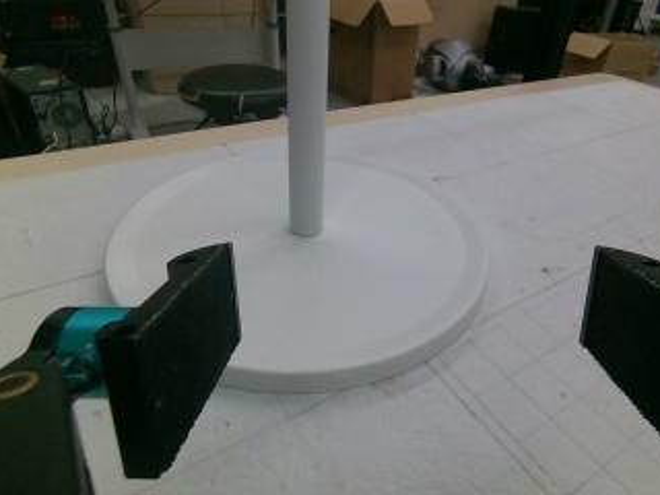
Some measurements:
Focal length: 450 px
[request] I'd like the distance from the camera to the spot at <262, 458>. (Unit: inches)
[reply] 6.4 inches.
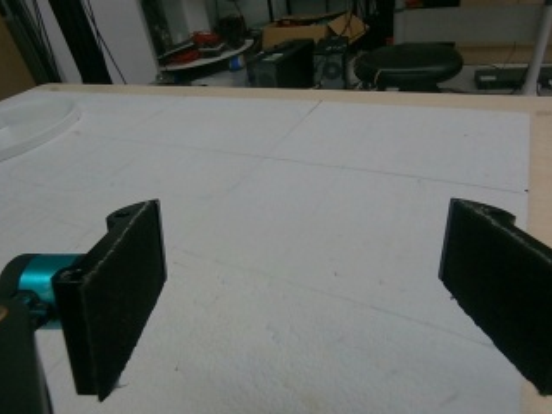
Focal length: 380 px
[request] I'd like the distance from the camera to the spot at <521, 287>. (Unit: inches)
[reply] 3.0 inches.
